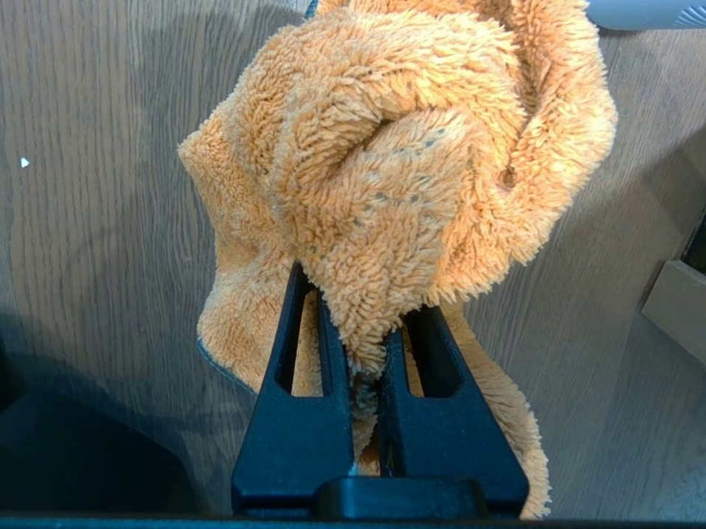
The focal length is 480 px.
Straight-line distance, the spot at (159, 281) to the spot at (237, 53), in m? about 0.213m
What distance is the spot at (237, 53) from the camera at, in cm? about 35.2cm
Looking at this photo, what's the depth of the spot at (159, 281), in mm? about 431mm
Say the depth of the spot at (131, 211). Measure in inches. about 15.8in
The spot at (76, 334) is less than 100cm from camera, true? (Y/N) Y
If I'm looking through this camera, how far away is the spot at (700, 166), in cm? about 39.3cm
